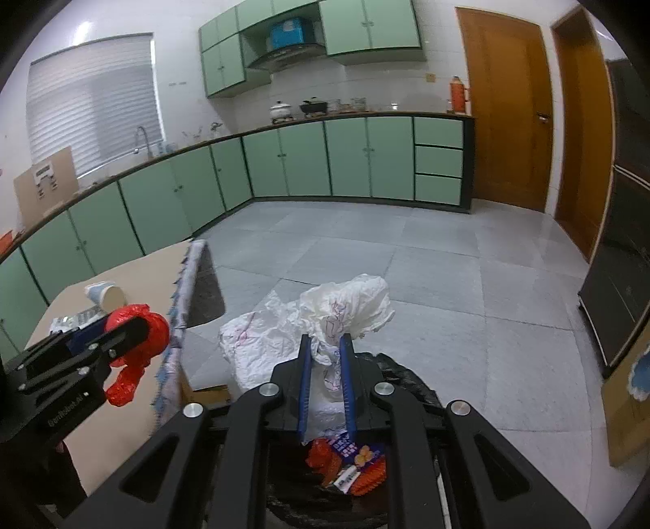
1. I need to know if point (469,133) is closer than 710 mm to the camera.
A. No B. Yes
A
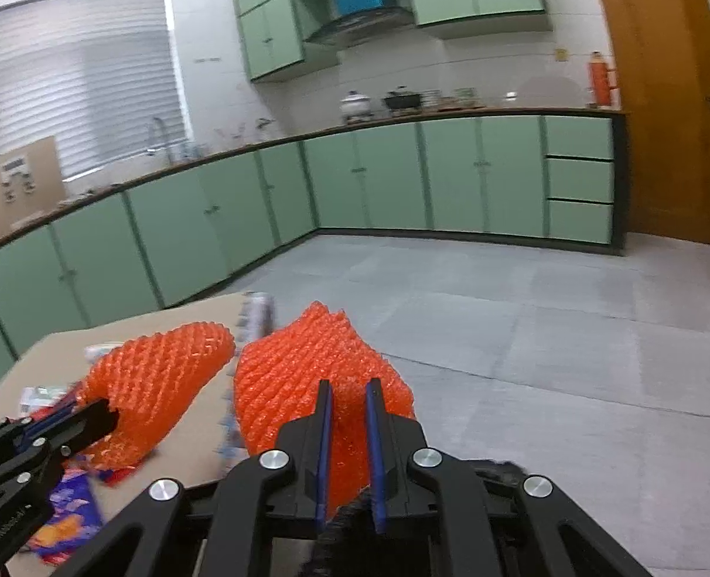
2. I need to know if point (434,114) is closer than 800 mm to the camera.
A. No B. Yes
A
